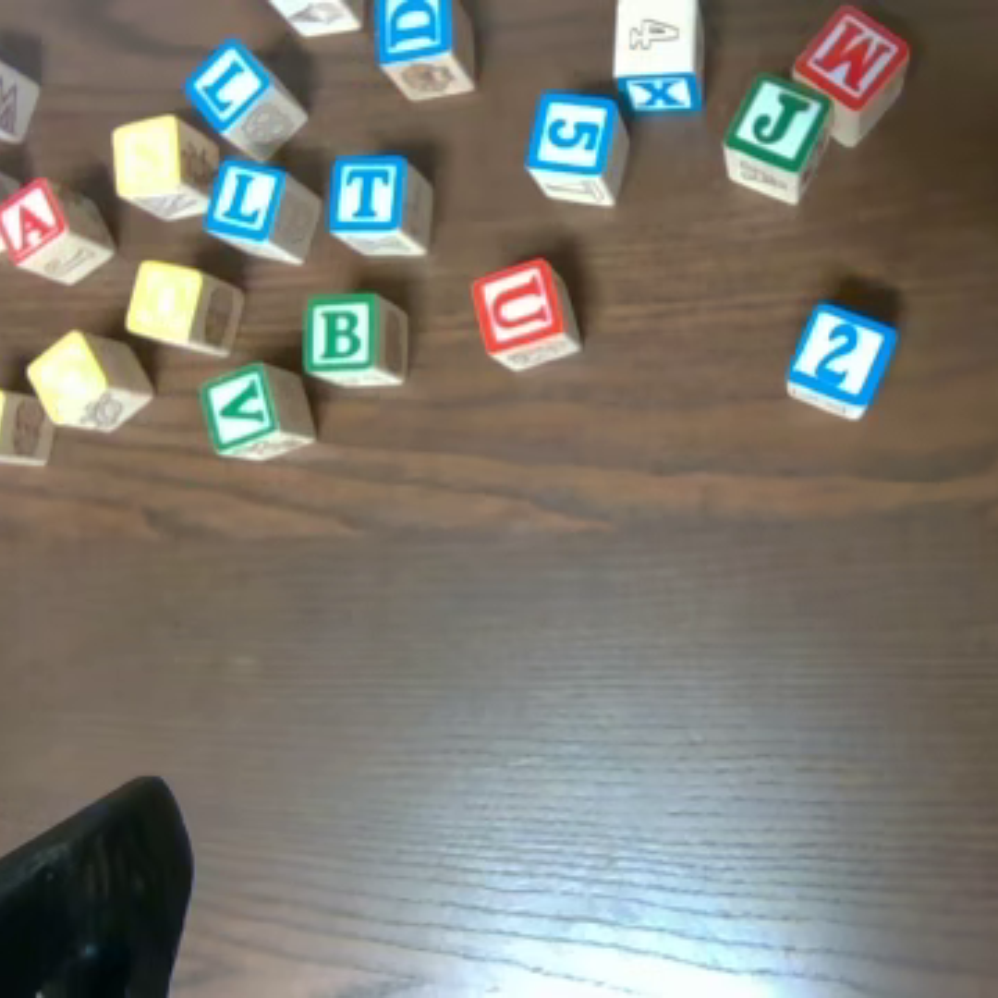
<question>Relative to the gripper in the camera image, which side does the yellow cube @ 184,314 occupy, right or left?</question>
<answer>Left.</answer>
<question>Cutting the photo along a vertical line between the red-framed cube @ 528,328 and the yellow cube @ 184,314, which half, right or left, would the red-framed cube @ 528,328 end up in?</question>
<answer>Right.</answer>
